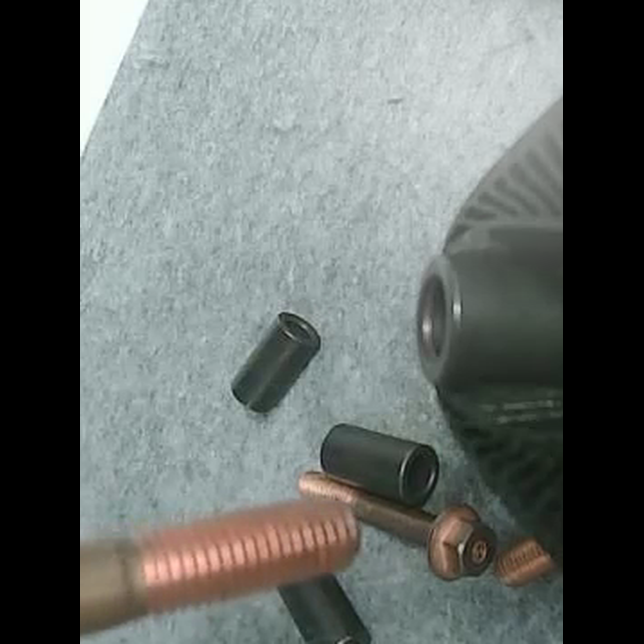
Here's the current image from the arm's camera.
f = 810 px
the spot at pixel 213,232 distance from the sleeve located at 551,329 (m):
0.25
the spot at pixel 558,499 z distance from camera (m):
0.10
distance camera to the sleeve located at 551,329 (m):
0.12
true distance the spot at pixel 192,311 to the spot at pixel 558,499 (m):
0.27
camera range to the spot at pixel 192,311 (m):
0.35
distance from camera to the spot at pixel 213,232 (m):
0.35
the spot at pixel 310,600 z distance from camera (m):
0.25
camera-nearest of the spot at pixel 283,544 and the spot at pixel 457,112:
spot at pixel 283,544
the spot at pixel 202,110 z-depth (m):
0.37
